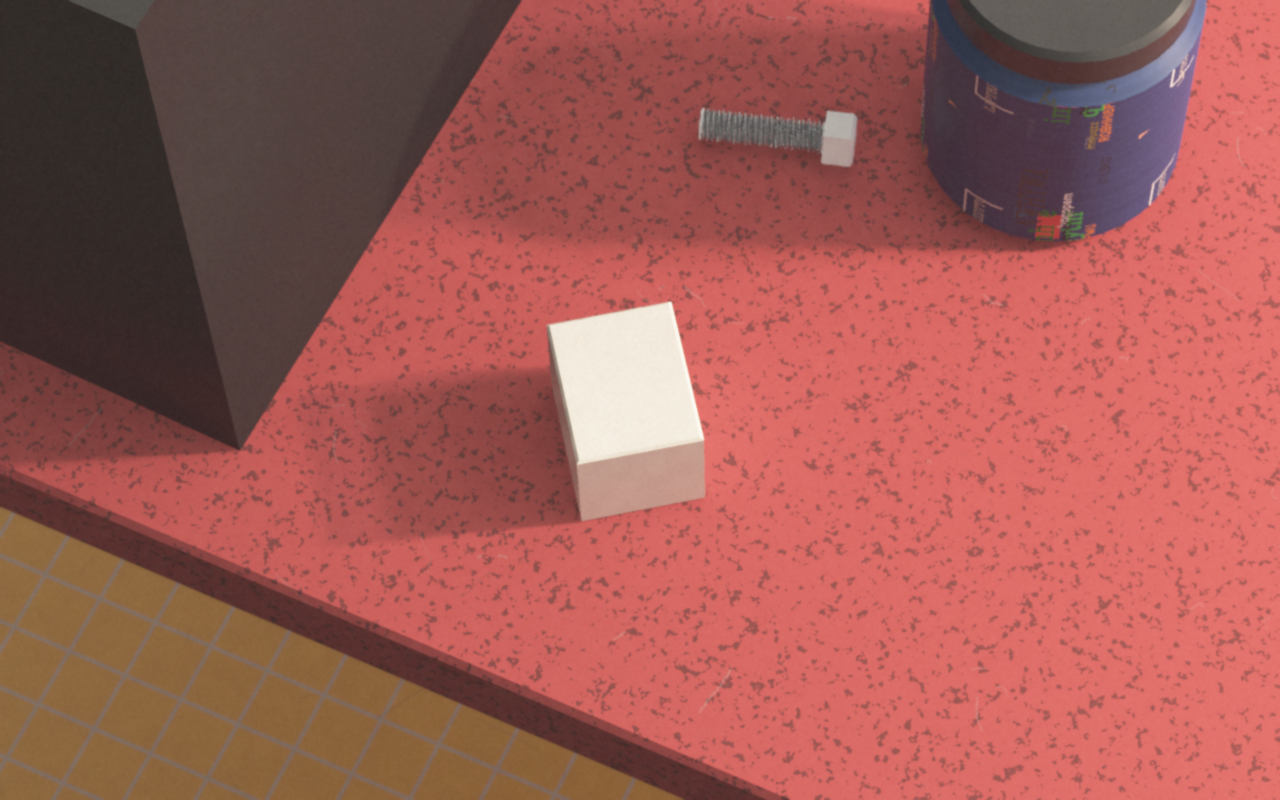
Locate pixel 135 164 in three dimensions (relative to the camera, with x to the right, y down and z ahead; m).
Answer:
(-0.129, -0.060, 0.990)

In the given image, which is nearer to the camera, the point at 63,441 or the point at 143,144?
the point at 143,144

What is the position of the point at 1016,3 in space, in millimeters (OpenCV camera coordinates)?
(104, -109, 1067)

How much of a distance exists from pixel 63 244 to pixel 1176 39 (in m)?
0.312

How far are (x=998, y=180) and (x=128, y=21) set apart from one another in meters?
0.298

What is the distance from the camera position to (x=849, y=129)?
45.20 inches

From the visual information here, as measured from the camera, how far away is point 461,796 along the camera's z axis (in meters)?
1.855

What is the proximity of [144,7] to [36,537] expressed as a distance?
1.026 metres

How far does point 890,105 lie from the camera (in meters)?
1.170

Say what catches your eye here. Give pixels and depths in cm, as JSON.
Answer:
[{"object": "block", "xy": [626, 411], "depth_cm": 108.1}]

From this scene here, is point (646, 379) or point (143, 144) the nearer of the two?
point (143, 144)

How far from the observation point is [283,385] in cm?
112.9

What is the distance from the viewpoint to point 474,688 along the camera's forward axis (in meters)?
1.096

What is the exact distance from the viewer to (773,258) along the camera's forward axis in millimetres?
1146

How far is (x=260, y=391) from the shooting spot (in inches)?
43.89

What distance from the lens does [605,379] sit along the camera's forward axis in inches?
42.75

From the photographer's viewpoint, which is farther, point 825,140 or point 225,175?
point 825,140

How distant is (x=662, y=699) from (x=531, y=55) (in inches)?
8.59
